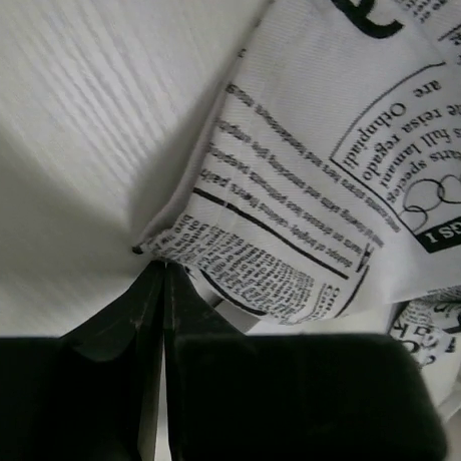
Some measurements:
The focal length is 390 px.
By how much should the gripper move forward to bring its tips level with the cloth at pixel column 336, row 194? Report lengths in millimetres. Answer: 30 millimeters.
Is the cloth at pixel column 336, row 194 rightward of where the gripper currently is? Reply YES or NO. Answer: YES.
